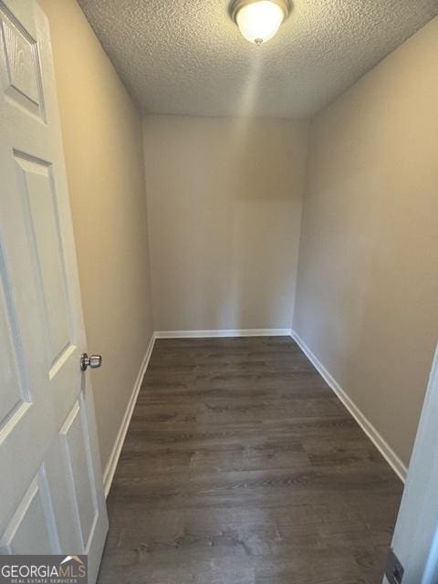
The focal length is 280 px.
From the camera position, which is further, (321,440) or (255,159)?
(255,159)

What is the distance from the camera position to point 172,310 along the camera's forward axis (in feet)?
10.9

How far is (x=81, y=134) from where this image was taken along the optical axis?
1322 millimetres

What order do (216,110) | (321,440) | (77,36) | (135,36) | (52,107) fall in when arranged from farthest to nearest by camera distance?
(216,110)
(321,440)
(135,36)
(77,36)
(52,107)

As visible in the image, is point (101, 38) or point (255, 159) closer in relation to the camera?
point (101, 38)

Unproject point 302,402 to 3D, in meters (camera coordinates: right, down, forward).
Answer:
(0.68, 0.90, 2.28)

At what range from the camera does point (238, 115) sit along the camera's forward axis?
108 inches

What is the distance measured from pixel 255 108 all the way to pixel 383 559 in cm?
318

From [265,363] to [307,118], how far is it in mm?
2521

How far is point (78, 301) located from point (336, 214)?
2.10 metres

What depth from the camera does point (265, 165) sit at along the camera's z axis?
2.96 metres

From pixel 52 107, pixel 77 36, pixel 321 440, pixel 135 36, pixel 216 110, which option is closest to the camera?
pixel 52 107

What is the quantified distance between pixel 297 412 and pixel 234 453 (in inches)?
25.1

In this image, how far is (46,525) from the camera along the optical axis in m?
0.78

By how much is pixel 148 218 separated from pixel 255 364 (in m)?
1.90

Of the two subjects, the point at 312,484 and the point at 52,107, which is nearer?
the point at 52,107

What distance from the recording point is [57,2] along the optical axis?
1101mm

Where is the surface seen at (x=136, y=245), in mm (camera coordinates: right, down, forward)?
(-725, -413, 2463)

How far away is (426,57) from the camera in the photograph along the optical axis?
4.71ft

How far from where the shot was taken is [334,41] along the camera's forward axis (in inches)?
61.9

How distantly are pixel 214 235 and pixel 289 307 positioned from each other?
1.26 meters

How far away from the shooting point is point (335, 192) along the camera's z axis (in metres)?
2.35

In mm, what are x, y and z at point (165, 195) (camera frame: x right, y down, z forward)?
(-563, -1015, 2957)
